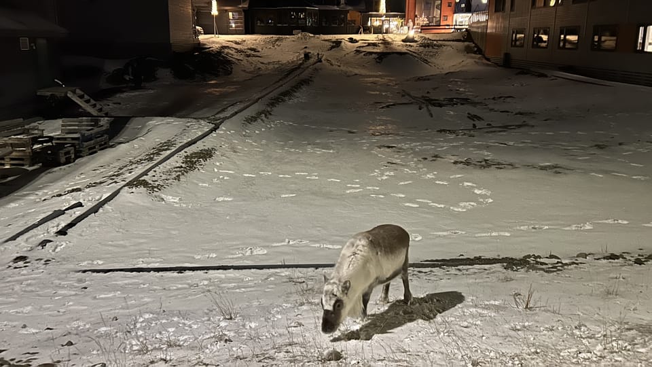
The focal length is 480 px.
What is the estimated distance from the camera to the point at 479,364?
4.39 metres

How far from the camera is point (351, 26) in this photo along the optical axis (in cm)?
6222

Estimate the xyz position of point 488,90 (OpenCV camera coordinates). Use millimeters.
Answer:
(9962, -5719, 29625)

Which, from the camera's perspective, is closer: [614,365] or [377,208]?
[614,365]

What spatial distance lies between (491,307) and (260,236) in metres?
5.14

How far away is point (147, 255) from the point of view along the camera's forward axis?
8.69 m

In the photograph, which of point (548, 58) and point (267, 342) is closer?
point (267, 342)

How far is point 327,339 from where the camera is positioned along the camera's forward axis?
498 cm

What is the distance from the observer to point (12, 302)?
6746 mm

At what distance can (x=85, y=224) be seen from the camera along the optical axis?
988 cm

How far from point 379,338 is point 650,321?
2946 millimetres

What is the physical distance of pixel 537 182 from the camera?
13.0 m

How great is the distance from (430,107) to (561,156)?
31.6 ft

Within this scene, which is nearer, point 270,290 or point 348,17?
point 270,290

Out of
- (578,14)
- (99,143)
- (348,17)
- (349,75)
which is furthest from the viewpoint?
(348,17)

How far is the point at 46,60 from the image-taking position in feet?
77.9

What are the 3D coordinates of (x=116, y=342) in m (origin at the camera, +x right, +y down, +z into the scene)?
(-2.32, 1.75, 5.35)

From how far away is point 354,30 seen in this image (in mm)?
62500

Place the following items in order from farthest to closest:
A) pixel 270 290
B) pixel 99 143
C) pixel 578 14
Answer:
1. pixel 578 14
2. pixel 99 143
3. pixel 270 290

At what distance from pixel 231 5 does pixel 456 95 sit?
37.0m

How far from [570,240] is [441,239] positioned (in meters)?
2.33

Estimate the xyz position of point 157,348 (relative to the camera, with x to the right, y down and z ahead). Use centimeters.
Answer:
(-179, 175, 512)

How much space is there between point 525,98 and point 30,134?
75.9 feet
